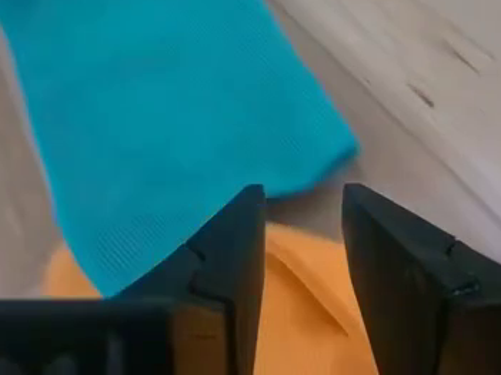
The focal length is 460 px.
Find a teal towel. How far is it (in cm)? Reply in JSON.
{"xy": [181, 111], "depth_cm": 23.7}
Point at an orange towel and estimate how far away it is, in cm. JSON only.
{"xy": [311, 341], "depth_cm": 16.9}
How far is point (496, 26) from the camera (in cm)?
22.0
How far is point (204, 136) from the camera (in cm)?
22.3
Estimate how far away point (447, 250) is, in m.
0.070
